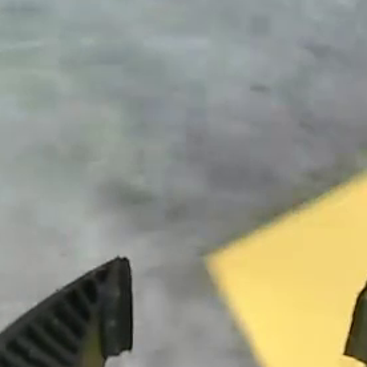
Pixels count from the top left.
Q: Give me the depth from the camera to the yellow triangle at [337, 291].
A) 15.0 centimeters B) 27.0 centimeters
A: A
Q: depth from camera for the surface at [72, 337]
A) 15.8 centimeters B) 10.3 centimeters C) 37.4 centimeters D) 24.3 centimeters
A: B
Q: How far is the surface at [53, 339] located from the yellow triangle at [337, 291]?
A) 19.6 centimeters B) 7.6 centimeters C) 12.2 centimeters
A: B
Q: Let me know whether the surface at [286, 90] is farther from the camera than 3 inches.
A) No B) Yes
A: B
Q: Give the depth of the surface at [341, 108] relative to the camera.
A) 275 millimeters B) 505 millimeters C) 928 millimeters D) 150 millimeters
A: D
